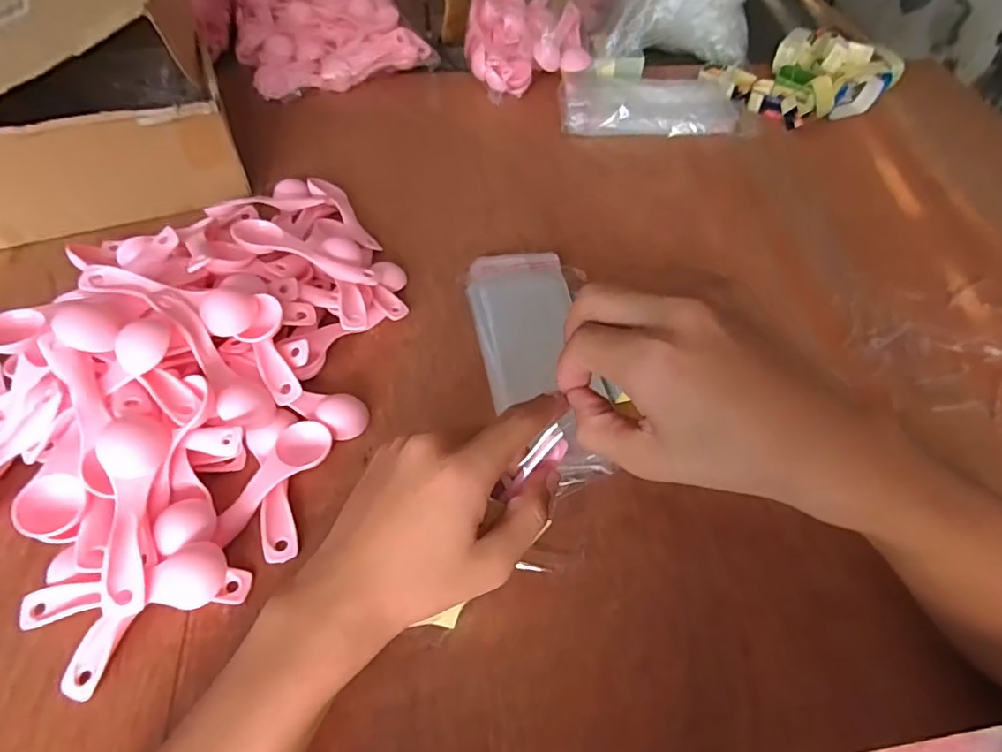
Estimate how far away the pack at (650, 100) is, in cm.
67.8
